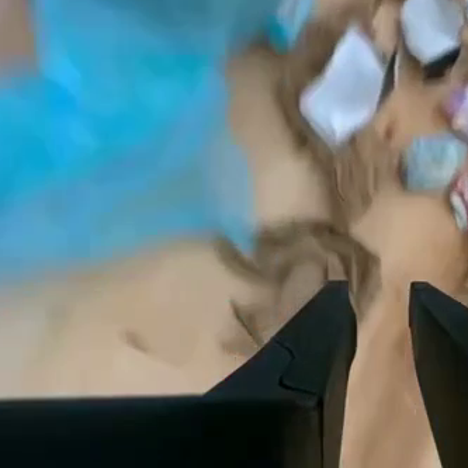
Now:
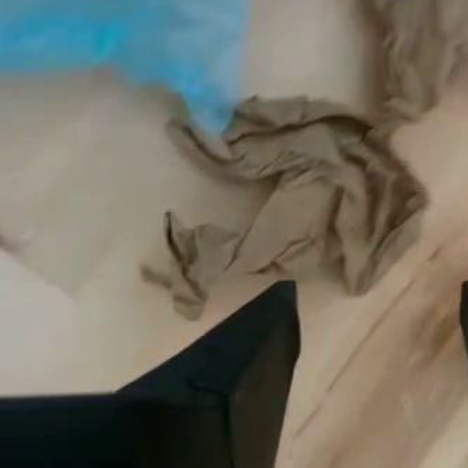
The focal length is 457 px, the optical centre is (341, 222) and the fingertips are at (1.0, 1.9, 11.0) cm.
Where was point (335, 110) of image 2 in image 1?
[312, 222]
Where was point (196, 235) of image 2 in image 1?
[250, 308]
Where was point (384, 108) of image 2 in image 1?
[340, 214]
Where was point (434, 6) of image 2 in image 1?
[355, 151]
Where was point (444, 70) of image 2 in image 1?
[371, 183]
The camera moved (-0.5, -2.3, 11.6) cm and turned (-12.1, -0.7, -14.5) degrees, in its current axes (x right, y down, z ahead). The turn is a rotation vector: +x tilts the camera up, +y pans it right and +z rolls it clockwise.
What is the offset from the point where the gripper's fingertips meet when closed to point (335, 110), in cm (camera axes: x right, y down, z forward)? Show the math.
Match in image 1: (312, 222)
Lens distortion: small
With the camera's turn undone = (312, 222) rotated by (12.1, 0.7, 14.5) degrees = (330, 118)
Shift in y = 118 - 110 = 8 px, too small to triangulate
Depth by eye ~ 17.1 cm
Right of the camera = (x - centre x) * depth / focal length = (335 - 341) * 17.1 / 457 = -0.2 cm
Down from the camera = (y - centre y) * depth / focal length = (110 - 222) * 17.1 / 457 = -4.2 cm
From the fingertips = (right, down, depth) - fingertips = (-0.2, -4.2, 17.1) - (1.0, 1.9, 11.0) = (-1.2, -6.1, 6.1) cm
Is that point where the fingertips would close? no
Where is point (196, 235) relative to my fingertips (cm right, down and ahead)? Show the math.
Match in image 1: (250, 308)
Lens distortion: small
With the camera's turn undone = (250, 308) rotated by (12.1, 0.7, 14.5) degrees = (251, 187)
Shift in x = 251 - 196 = 55 px
Pixels from centre = 251 - 341 = -90 px
Depth = (focal length * move right - pixels from centre * move ahead) / shift = (457 * (-0.5) - (-90) * 11.6) / 55 = (-228.5 - (-1044)) / 55 = 815.5 / 55 = 14.8 cm
Right of the camera = (x - centre x) * depth / focal length = (196 - 341) * 14.8 / 457 = -4.7 cm
Down from the camera = (y - centre y) * depth / focal length = (235 - 222) * 14.8 / 457 = 0.4 cm
From the fingertips = (right, down, depth) - fingertips = (-4.7, 0.4, 14.8) - (1.0, 1.9, 11.0) = (-5.7, -1.5, 3.8) cm
Is that point where the fingertips would close? no
